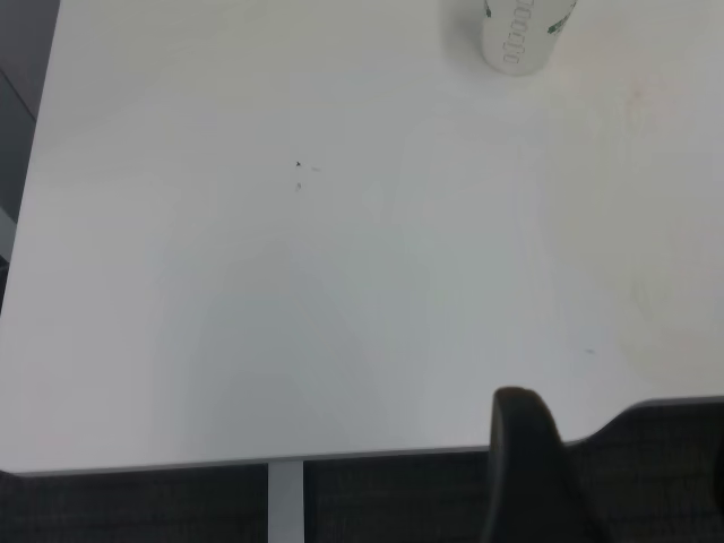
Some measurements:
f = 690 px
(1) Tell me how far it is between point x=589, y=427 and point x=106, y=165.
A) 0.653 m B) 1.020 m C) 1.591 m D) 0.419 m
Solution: D) 0.419 m
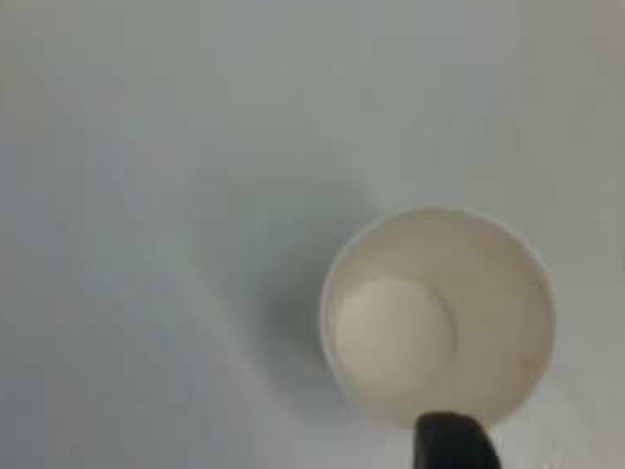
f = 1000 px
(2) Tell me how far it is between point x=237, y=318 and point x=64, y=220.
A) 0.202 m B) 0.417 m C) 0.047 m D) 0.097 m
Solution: D) 0.097 m
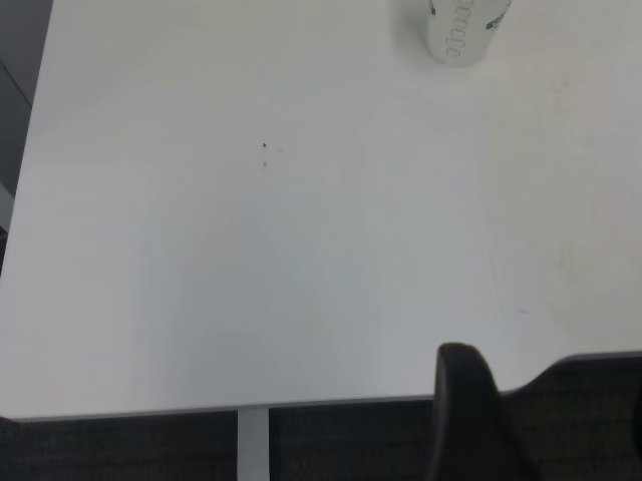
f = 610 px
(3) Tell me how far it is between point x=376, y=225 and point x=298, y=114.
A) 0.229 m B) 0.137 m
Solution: B) 0.137 m
